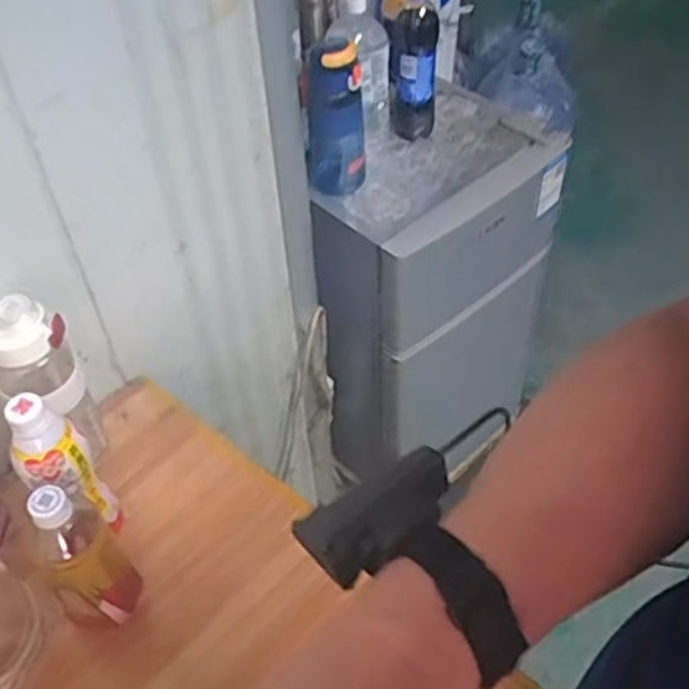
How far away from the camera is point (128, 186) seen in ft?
2.612

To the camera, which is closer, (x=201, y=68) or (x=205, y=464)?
(x=201, y=68)

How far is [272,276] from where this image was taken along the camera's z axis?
105.9 centimetres

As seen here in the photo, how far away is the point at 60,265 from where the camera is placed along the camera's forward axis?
0.794m

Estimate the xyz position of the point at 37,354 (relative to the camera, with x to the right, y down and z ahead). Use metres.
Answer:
(-0.283, 0.009, 0.732)

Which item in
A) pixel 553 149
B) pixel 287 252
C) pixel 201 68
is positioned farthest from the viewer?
pixel 553 149

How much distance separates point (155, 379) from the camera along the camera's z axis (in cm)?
97.2

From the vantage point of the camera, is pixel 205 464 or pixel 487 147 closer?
pixel 205 464

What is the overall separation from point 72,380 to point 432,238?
22.27 inches

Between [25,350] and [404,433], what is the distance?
928mm

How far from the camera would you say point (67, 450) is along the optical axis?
69.5 centimetres

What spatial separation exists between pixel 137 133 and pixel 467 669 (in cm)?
60.6

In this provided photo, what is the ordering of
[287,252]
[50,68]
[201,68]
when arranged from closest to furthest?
[50,68] < [201,68] < [287,252]

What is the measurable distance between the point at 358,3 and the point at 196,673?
88.6cm

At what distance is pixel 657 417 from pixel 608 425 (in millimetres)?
22

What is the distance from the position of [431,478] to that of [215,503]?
0.494 m

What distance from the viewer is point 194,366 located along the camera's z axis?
103.4cm

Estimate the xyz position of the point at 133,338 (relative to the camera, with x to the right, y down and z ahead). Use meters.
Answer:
(-0.244, -0.007, 0.920)

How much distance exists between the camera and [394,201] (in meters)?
1.164

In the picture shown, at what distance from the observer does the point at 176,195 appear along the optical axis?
856 mm

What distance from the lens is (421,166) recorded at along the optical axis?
121.5 cm

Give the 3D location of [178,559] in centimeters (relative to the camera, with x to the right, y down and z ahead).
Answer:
(-16.8, 21.7, 80.0)

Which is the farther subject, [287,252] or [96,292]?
[287,252]
